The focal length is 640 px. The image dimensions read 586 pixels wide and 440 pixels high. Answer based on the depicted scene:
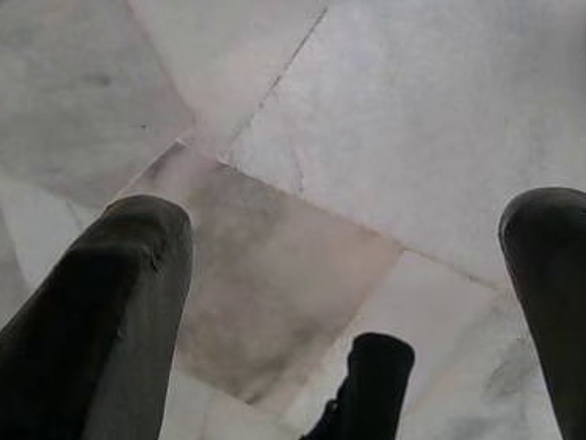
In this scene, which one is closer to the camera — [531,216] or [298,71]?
[531,216]

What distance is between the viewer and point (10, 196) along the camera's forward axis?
86.2 centimetres

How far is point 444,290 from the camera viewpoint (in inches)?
28.62

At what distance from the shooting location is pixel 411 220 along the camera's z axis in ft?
2.407

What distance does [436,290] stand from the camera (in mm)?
730

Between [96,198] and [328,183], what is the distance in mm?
301

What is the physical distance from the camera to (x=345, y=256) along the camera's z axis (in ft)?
2.403

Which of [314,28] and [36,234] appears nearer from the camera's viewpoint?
[314,28]

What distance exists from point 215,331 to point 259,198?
193mm

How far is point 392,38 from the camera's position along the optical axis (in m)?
0.653

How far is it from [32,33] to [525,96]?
0.559 metres

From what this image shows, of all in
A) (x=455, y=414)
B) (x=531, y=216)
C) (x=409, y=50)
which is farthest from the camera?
(x=455, y=414)

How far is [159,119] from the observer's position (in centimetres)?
73.4

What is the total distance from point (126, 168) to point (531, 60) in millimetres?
477

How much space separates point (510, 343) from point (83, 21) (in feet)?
1.980

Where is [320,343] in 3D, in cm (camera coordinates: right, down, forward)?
(3.3, 14.8, 77.4)

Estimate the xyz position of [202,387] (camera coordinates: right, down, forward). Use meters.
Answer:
(-0.116, 0.217, 0.845)

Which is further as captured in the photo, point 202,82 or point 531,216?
point 202,82

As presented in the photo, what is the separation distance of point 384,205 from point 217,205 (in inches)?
7.61

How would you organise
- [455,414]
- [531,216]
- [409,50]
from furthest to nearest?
[455,414]
[409,50]
[531,216]

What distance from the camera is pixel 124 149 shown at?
772 millimetres

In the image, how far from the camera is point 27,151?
2.712ft

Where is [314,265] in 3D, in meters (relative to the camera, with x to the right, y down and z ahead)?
(0.024, 0.052, 0.736)
